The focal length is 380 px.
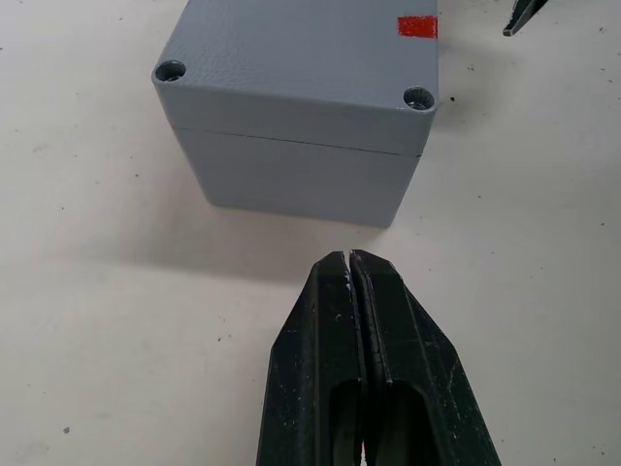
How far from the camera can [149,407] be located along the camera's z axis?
110 millimetres

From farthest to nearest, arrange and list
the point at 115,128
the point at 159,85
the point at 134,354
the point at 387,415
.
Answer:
the point at 115,128 → the point at 134,354 → the point at 159,85 → the point at 387,415

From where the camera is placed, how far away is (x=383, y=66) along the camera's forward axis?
0.308ft

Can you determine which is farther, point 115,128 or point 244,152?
point 115,128

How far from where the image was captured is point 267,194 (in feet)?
0.422

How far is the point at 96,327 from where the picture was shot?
4.74 inches

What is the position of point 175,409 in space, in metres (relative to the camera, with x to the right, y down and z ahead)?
(-0.039, 0.052, 0.110)

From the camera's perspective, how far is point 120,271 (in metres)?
0.129

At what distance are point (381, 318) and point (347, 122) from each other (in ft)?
0.166

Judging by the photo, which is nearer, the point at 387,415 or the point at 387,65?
the point at 387,415

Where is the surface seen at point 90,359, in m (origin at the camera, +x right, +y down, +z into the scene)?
(-0.067, 0.040, 0.116)

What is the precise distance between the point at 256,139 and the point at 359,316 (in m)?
0.058

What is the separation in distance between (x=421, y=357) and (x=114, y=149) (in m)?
0.143

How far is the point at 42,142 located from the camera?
0.505 ft

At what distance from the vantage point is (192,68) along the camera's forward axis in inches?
3.63

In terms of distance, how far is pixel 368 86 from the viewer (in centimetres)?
9.1

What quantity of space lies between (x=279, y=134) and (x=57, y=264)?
92 millimetres

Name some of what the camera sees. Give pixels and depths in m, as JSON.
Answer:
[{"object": "lid", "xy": [291, 67], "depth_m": 0.093}]
